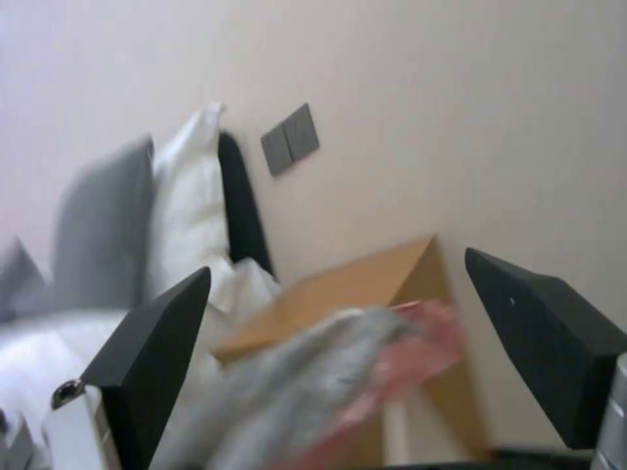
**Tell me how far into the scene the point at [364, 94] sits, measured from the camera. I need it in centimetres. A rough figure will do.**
74 cm

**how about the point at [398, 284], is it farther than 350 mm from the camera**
Yes

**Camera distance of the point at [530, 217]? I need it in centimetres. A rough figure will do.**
61 cm

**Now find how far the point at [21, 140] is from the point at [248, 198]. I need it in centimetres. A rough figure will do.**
119 cm

